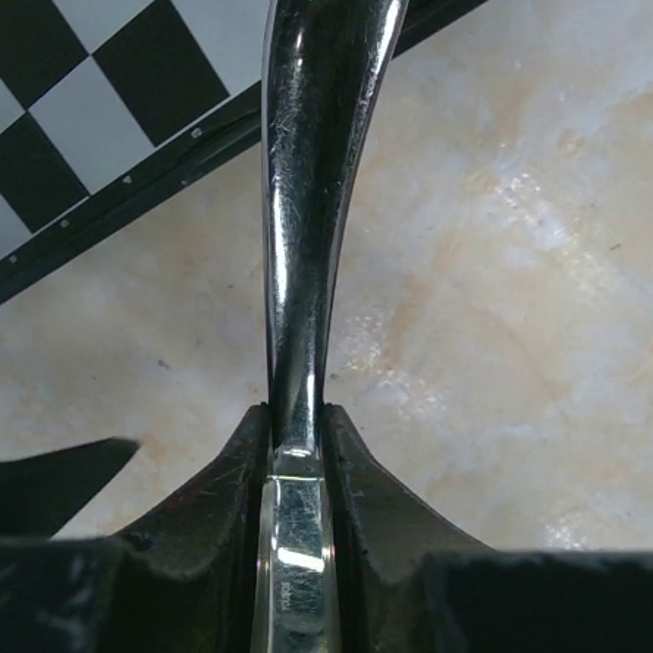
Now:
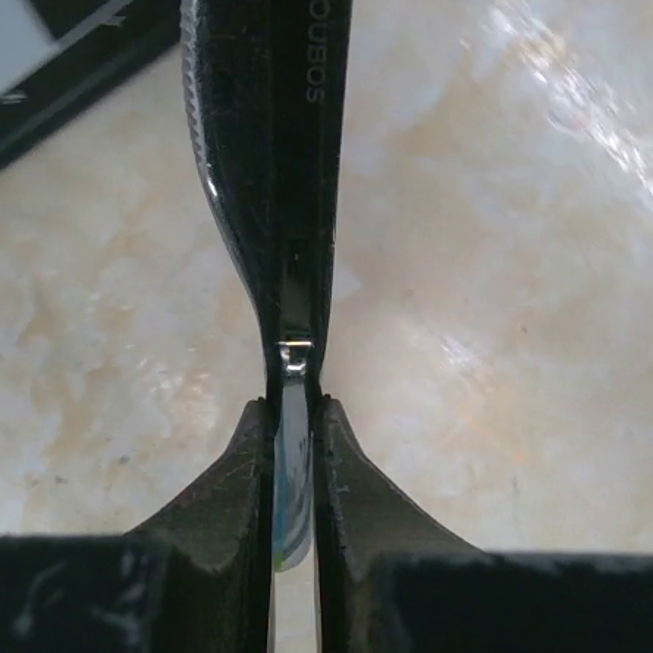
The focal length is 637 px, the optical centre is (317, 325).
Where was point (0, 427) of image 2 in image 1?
[230, 344]
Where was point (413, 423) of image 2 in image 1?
[603, 359]
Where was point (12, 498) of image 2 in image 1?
[235, 401]
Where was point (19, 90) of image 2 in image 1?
hidden
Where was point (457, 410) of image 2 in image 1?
[647, 350]
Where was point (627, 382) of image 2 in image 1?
out of view
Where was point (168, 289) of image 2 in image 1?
[389, 236]
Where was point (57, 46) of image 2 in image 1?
hidden
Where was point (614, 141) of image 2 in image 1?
out of view
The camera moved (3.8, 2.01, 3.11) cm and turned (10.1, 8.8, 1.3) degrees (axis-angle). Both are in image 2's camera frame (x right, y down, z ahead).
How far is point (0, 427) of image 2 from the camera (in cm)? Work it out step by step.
Match in image 1: (230, 344)
Lens distortion: small
Corrected for the turn = (230, 344) rotated by (-10.1, -8.8, -1.3) degrees = (126, 464)
Parallax in x = 126 − 0 = 126 px
Pixels from centre = 126 − 317 = -191 px
Depth = (focal length × move right − pixels from centre × move ahead) / parallax = (637 × 3.8 − (-191) × 3.11) / 126 = (2420.6 − (-594.01)) / 126 = 3014.61 / 126 = 23.9 cm
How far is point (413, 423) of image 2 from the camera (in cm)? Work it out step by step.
Match in image 1: (603, 359)
Lens distortion: small
Corrected for the turn = (603, 359) rotated by (-10.1, -8.8, -1.3) degrees = (499, 464)
Parallax in x = 499 − 413 = 86 px
Pixels from centre = 499 − 317 = 182 px
Depth = (focal length × move right − pixels from centre × move ahead) / parallax = (637 × 3.8 − 182 × 3.11) / 86 = (2420.6 − 566.02) / 86 = 1854.58 / 86 = 21.6 cm
